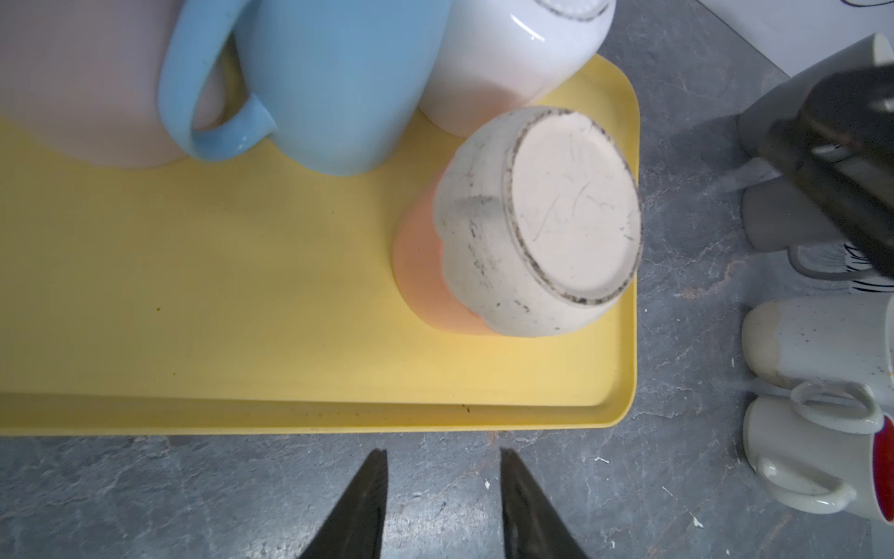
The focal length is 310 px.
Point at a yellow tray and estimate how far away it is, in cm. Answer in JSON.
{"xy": [203, 305], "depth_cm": 14.0}
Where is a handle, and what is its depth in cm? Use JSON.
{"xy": [206, 22], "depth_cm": 8.8}
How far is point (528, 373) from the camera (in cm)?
21.0
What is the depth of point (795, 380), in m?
0.296
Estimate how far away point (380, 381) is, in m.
0.169
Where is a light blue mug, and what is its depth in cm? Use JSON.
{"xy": [336, 61], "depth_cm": 10.2}
